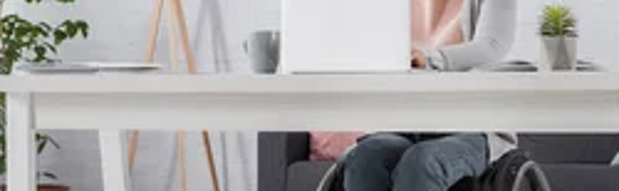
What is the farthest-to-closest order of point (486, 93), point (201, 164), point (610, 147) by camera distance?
point (201, 164), point (610, 147), point (486, 93)

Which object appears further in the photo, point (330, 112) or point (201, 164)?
point (201, 164)

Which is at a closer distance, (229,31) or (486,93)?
(486,93)

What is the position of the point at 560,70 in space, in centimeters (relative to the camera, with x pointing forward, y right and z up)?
(242, 39, 4)

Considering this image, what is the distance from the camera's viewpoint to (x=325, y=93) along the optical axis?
2330mm

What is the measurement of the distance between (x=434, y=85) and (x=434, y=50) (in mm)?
563

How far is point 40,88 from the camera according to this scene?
8.15ft

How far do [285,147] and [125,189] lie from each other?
2343 millimetres

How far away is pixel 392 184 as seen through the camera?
9.48 ft

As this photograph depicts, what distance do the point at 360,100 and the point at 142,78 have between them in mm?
335

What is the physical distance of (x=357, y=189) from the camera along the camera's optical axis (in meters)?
2.87

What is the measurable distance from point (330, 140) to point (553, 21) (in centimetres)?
314

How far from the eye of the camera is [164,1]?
6398 mm

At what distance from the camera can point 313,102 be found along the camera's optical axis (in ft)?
7.72

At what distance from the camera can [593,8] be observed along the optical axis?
19.0ft

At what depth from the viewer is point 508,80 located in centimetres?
222

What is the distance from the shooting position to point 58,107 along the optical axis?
2.53m

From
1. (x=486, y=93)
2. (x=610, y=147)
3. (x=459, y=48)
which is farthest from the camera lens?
(x=610, y=147)

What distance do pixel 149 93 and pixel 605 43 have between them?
3.59 meters

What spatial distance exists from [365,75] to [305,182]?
3.19 metres

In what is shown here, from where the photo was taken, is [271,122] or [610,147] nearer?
[271,122]

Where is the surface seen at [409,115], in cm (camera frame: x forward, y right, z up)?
(231, 15, -3)

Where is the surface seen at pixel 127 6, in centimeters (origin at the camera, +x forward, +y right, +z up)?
(652, -74, 36)
